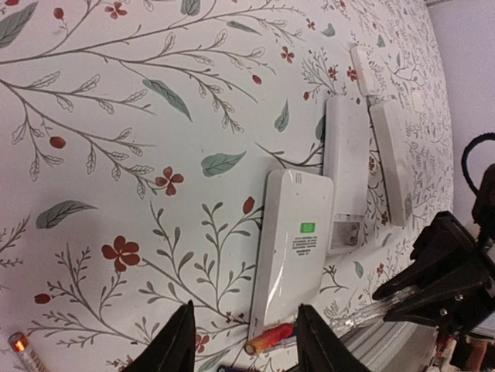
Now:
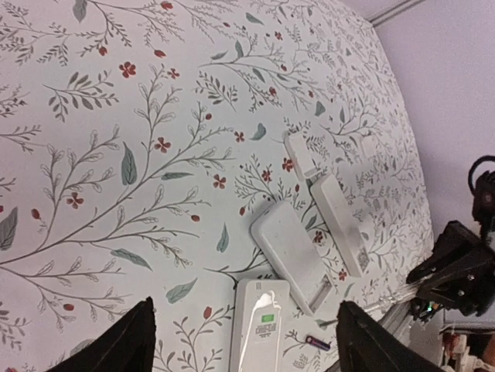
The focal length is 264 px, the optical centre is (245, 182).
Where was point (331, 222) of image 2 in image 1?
[386, 153]
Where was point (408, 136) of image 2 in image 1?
[446, 114]
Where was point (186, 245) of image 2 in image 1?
[240, 105]
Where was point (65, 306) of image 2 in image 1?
[53, 140]
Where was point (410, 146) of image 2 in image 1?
[446, 125]
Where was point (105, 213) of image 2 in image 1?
[150, 34]
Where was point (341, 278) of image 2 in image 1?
[383, 222]
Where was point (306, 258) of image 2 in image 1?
[364, 175]
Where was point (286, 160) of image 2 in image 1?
[351, 69]
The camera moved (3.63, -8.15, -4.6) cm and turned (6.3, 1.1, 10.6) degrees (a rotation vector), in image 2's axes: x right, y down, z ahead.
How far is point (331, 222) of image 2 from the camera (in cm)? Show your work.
Same point in image 1: (386, 153)
Lens distortion: too large to triangulate
Depth by eye ~ 31.1 cm
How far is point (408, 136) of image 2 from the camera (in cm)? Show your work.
Same point in image 1: (446, 114)
Lens distortion: too large to triangulate
Depth by eye ~ 59.6 cm
